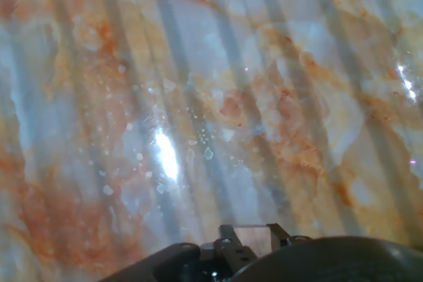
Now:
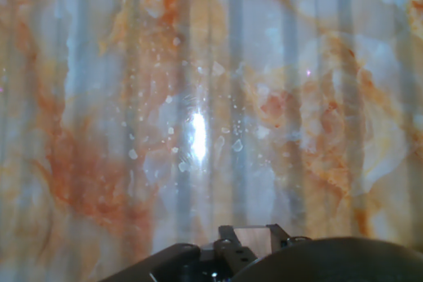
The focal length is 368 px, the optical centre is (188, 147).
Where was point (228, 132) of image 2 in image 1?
[195, 143]
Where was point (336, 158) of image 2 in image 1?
[303, 141]
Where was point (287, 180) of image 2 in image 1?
[264, 173]
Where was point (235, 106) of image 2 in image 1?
[195, 116]
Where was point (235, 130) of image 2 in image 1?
[202, 139]
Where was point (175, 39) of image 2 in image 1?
[119, 67]
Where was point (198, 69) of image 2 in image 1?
[149, 90]
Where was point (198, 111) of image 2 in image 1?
[159, 131]
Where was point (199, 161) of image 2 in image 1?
[175, 179]
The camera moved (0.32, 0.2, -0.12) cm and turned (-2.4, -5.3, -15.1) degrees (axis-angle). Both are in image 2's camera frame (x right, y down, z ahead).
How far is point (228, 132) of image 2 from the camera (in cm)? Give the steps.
In image 1: (195, 143)
Lens distortion: small
Without the rotation = (195, 143) rotated by (2.4, 5.3, 15.1) degrees = (232, 134)
Shift in x = 232 - 228 = 4 px, too small to triangulate
Depth ≈ 30.6 cm
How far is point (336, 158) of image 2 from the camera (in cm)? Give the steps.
In image 1: (303, 141)
Lens distortion: small
Without the rotation = (303, 141) rotated by (2.4, 5.3, 15.1) degrees = (341, 161)
Shift in x = 341 - 336 = 5 px, too small to triangulate
Depth ≈ 29.4 cm
